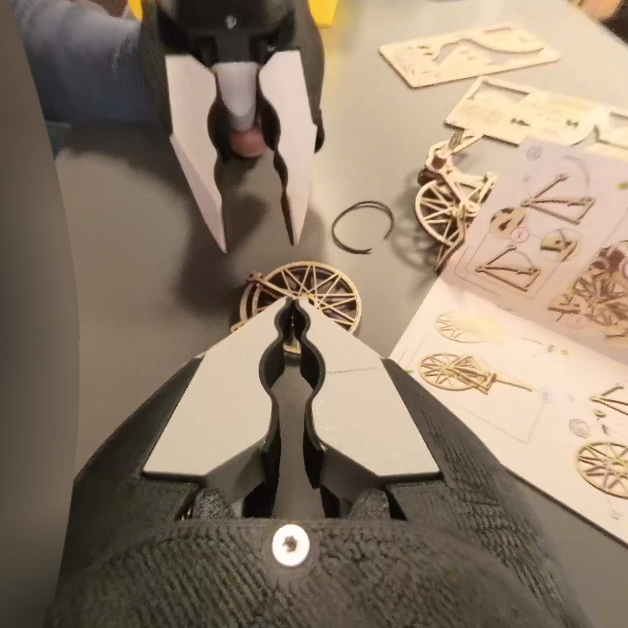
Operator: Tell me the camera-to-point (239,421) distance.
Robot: 74mm.
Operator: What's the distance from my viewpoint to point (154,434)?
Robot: 69mm.
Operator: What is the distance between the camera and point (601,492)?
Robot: 146mm.
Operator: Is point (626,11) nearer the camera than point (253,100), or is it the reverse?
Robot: Point (253,100).
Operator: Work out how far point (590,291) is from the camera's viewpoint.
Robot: 179mm.
